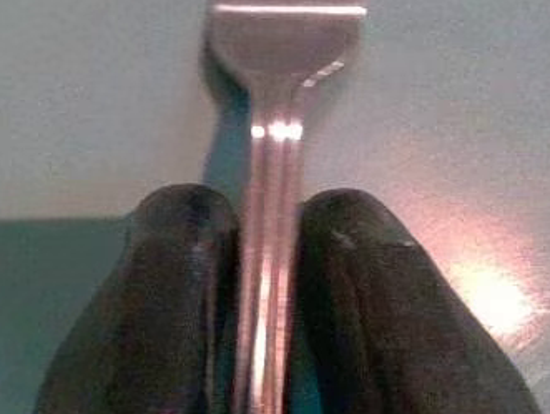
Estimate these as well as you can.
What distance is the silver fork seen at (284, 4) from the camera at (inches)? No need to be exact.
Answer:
Somewhere near 4 in.
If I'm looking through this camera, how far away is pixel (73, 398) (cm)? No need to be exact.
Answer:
About 6 cm.
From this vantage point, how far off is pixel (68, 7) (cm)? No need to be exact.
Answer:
Pixel (68, 7) sits about 11 cm away.
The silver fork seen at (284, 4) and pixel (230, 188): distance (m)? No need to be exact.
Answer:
0.03 m
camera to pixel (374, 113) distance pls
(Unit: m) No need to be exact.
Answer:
It's about 0.11 m away.
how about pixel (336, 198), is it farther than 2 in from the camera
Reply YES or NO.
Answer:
YES
